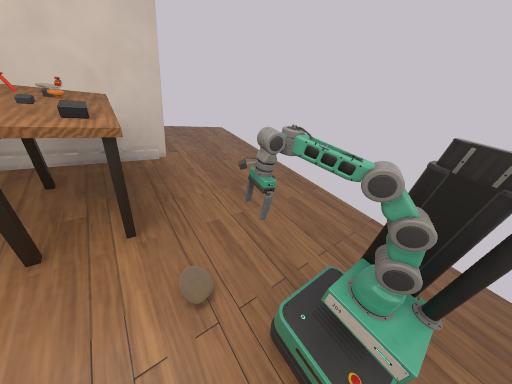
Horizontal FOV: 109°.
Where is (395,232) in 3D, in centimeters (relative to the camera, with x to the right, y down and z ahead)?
(39.0, 11.3, 51.2)

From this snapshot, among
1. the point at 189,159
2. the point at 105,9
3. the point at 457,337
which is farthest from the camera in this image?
the point at 189,159

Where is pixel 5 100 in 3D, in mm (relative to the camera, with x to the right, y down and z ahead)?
(-1338, -489, 979)

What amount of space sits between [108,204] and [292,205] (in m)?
1.78

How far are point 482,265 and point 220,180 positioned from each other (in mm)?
2113

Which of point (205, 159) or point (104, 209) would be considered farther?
point (205, 159)

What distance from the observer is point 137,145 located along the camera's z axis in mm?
2303

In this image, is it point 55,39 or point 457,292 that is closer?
point 457,292

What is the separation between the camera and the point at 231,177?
241.7 centimetres

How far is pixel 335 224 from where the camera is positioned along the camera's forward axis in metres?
1.95

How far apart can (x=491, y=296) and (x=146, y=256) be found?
2714 mm

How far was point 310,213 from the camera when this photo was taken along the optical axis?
6.698 feet

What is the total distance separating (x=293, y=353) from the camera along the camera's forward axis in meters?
0.80

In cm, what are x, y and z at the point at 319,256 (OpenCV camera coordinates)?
(52.8, 53.7, 152.5)

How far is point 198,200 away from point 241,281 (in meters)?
0.96

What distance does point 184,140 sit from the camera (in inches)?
128.83

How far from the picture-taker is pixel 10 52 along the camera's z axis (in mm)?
1451

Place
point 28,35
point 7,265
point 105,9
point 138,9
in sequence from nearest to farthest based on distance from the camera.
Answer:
point 7,265, point 28,35, point 105,9, point 138,9

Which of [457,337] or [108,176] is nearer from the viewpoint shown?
[457,337]

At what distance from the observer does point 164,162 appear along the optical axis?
2.43 metres

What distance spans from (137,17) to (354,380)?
3.00 metres

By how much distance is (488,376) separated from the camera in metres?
1.01

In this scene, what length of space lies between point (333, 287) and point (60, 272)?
4.814 ft
